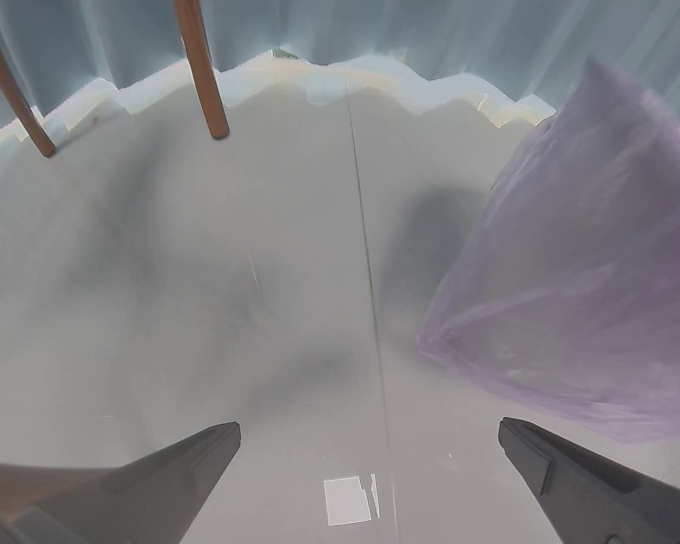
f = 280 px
The surface at x=190, y=106 lies at roughly 0.406 metres from the camera.
Relative to the surface at x=261, y=290, the surface at x=292, y=194 is further back by 0.059 metres.
From the lens, the surface at x=380, y=267 is about 0.302 metres away.
